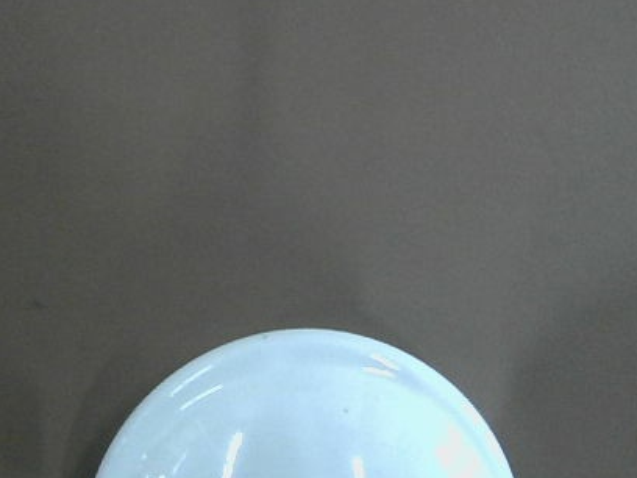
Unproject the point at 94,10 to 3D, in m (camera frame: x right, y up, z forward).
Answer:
(-0.057, 0.058, 0.177)

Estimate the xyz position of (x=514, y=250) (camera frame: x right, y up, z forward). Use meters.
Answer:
(0.051, -0.003, 0.196)

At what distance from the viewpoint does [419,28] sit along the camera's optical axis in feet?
0.621

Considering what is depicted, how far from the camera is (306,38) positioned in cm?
18.5

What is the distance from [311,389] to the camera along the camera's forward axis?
17.8cm

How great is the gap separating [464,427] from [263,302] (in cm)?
5.8

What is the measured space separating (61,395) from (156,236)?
0.154 ft

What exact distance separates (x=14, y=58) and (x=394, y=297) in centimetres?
11.5

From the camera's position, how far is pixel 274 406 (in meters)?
0.176

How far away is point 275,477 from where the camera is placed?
17.5 cm

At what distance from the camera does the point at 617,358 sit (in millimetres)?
201

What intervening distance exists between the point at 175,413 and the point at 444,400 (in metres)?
0.066

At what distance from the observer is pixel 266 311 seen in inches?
7.35

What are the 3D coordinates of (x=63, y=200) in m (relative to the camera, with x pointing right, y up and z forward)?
(-0.065, 0.010, 0.178)

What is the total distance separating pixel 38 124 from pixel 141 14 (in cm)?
3.8

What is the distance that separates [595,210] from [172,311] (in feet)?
0.373

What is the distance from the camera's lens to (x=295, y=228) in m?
0.187

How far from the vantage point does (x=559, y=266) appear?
19.8 centimetres
